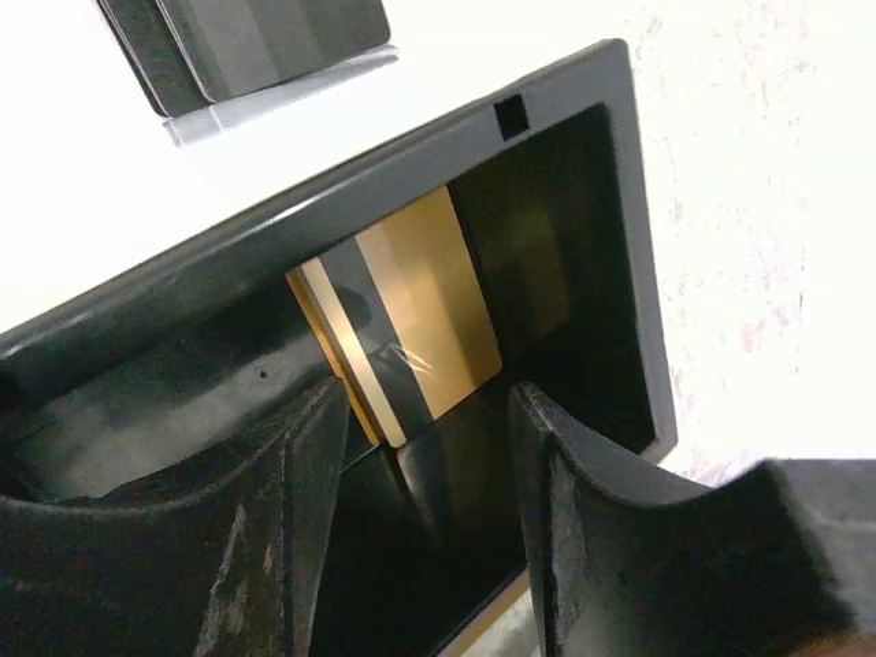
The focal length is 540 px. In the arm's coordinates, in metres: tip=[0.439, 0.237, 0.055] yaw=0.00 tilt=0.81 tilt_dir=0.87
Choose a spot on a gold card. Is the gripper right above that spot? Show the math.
Gold card: at (393, 304)
Where the gripper would land: (377, 348)
Gap right in the picture ≈ 0.006 m
Gap up in the picture ≈ 0.014 m
Picture right, in the arm's axes = (cos(yaw), sin(yaw)) = (cos(0.00), sin(0.00)) = (1.000, 0.000)
Picture up, in the arm's axes = (-sin(yaw), cos(yaw)) = (0.000, 1.000)
Move = gap right × picture right + gap up × picture up = 0.006 × (1.000, 0.000) + 0.014 × (0.000, 1.000) = (0.006, 0.014) m
Goal = tip + move = (0.439, 0.237) + (0.006, 0.014) = (0.445, 0.251) m
Distance to move = √(0.006² + 0.014²) = 0.015 m
Lined up (within 0.02 m)? 0.015 < 0.02, so yes
